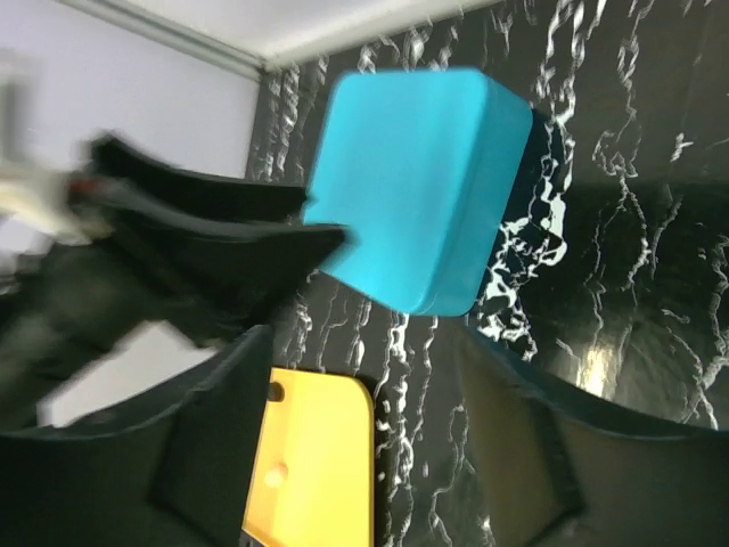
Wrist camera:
In this image, the depth of point (590,272) is roughly 30.1 centimeters.
Point (437,385) sits 39.1 centimeters from the camera.
Looking through the camera, point (120,123) is about 63.8 centimeters away.
